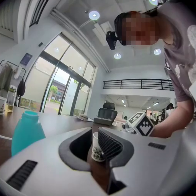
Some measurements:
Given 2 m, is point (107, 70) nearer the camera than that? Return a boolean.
false

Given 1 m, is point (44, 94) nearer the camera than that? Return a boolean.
false

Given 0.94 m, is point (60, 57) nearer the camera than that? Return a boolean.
false

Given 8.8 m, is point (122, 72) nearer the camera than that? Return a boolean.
true

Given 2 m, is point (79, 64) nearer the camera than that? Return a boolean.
false

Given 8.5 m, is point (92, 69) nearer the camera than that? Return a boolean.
true

